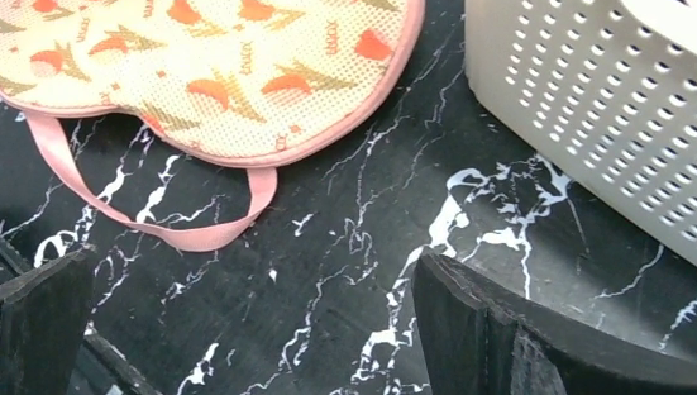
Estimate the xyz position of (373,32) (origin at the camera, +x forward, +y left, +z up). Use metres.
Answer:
(0.311, -0.013, 0.092)

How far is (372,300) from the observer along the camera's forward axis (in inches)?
12.24

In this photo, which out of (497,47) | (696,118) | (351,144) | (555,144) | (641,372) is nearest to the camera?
(641,372)

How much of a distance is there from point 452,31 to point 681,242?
0.569ft

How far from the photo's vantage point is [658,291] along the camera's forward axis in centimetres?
29.3

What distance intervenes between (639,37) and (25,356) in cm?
19.7

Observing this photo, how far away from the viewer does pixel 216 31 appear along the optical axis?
0.327m

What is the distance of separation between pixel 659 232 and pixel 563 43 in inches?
4.60

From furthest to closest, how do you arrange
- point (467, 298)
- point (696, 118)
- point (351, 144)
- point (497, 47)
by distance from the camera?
point (351, 144)
point (497, 47)
point (696, 118)
point (467, 298)

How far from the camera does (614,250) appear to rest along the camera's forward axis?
302mm

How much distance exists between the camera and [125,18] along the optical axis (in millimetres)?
336

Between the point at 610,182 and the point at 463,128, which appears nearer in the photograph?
the point at 610,182

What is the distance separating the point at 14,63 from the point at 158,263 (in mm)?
170

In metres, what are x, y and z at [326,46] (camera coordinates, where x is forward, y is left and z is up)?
(0.317, 0.013, 0.087)

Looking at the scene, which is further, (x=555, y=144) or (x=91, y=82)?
(x=91, y=82)

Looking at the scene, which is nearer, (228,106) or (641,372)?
(641,372)

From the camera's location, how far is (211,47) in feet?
1.068

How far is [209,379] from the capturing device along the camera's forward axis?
0.310 metres

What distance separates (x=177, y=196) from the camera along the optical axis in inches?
13.66

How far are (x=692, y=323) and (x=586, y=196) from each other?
0.254ft

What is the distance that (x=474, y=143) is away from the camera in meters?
0.329

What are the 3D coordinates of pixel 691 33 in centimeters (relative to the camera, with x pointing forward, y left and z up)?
(16.1, -9.2, 4.5)

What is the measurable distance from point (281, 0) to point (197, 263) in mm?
168
